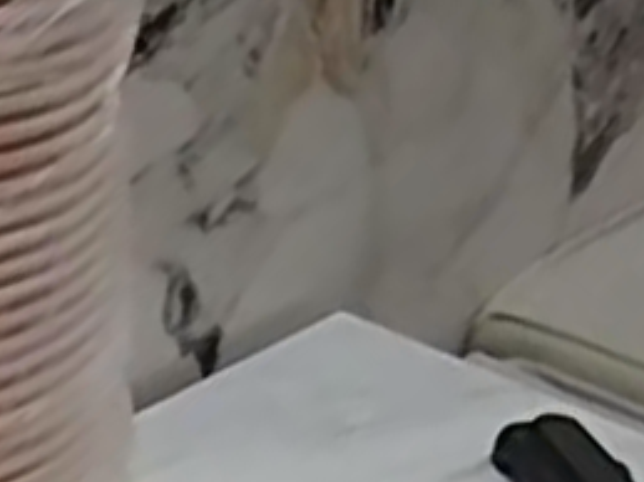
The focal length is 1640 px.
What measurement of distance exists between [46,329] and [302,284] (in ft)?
1.564

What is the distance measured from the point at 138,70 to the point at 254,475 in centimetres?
19.9

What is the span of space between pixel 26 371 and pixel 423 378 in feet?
1.453

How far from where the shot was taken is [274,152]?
34.51 inches

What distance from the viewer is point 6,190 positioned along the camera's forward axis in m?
0.430

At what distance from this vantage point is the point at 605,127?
121.6 cm

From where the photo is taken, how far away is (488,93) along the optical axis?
1.056 metres

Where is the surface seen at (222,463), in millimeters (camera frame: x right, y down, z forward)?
(-47, 105, 772)

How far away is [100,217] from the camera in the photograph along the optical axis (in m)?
0.483

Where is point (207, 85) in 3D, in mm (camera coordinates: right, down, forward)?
(-57, -77, 820)

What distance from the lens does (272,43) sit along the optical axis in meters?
0.849

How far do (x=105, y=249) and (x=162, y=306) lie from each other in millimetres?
349

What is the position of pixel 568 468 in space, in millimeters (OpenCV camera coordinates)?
(117, 108, 777)

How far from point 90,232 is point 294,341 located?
0.441 meters

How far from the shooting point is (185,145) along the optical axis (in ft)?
2.690

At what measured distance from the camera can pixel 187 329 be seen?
0.862m

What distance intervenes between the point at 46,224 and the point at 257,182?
0.428 meters

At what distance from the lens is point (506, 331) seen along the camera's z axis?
111.7 cm
